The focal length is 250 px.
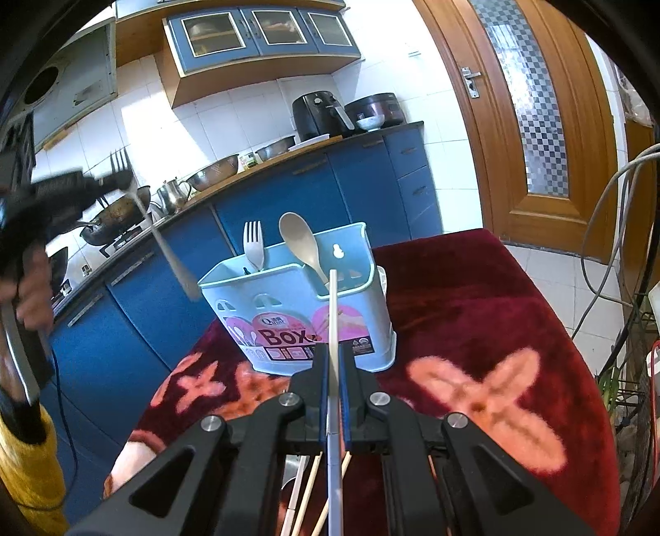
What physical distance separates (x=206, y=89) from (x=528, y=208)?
1.772 meters

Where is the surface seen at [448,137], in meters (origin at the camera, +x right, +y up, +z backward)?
(0.671, 0.851, -1.151)

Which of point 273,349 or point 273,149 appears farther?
point 273,149

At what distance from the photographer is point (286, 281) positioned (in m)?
0.213

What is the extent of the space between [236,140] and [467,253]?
1.227 meters

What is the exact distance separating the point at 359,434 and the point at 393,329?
0.796 feet

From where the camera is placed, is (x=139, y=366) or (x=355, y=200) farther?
(x=355, y=200)

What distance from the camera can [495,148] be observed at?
0.983 metres

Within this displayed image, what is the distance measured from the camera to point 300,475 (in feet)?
0.537

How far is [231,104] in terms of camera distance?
1004 mm

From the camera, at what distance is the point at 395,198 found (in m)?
1.179

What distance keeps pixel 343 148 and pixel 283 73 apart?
0.758 m

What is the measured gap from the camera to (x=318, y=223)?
908 mm

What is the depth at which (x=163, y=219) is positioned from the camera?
1.900 feet

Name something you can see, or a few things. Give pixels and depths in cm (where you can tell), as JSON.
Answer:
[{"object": "white chopstick", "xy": [333, 313], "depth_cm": 13.5}, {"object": "wire rack", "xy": [628, 393]}, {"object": "dark red cloth", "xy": [474, 313], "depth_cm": 26.7}, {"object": "box", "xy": [297, 305], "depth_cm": 22.5}, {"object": "spoon", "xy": [299, 243], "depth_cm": 25.1}, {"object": "fork", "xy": [254, 245], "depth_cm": 27.5}]

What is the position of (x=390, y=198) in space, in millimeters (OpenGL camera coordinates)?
(288, 424, -1149)

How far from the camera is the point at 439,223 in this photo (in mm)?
1524

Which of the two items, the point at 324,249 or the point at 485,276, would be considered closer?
the point at 324,249
